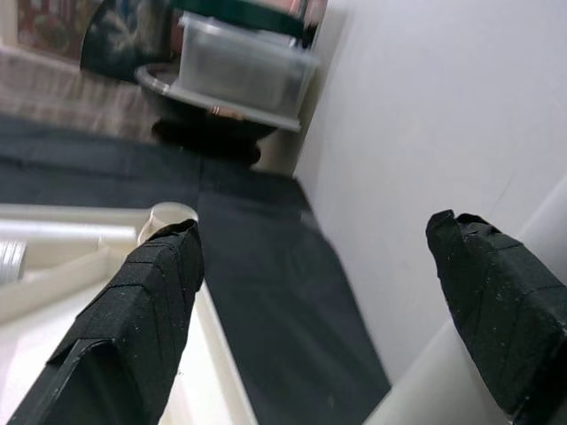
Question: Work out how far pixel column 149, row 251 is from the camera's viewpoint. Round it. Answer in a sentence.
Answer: Measured from the camera, pixel column 149, row 251 is 8 cm away.

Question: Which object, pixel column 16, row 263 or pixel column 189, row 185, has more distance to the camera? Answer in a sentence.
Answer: As for pixel column 16, row 263 and pixel column 189, row 185, the farther away is pixel column 189, row 185.

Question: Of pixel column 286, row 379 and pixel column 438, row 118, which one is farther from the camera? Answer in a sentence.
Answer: Of the two, pixel column 438, row 118 and pixel column 286, row 379, the farther is pixel column 438, row 118.

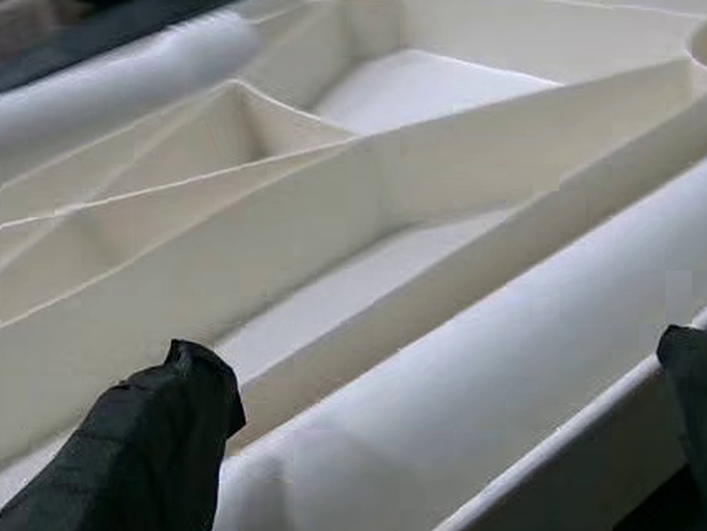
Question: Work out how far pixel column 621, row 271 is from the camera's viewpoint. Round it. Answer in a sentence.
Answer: Measured from the camera, pixel column 621, row 271 is 12 cm away.

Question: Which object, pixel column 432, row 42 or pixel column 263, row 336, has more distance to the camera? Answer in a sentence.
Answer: As for pixel column 432, row 42 and pixel column 263, row 336, the farther away is pixel column 432, row 42.

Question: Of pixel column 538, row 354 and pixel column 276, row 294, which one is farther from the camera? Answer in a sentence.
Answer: Of the two, pixel column 276, row 294 and pixel column 538, row 354, the farther is pixel column 276, row 294.

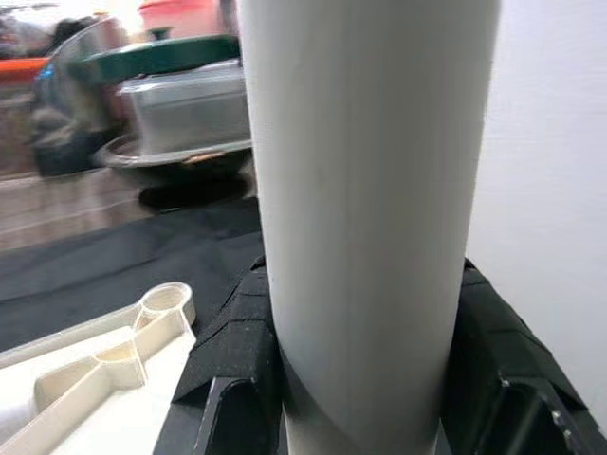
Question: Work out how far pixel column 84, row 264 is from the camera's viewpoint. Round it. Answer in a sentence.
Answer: Measured from the camera, pixel column 84, row 264 is 45 cm away.

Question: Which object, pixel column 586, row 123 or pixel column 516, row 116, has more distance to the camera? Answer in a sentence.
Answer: As for pixel column 586, row 123 and pixel column 516, row 116, the farther away is pixel column 516, row 116.

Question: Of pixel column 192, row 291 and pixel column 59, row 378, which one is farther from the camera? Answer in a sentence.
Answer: Of the two, pixel column 59, row 378 and pixel column 192, row 291, the farther is pixel column 192, row 291.

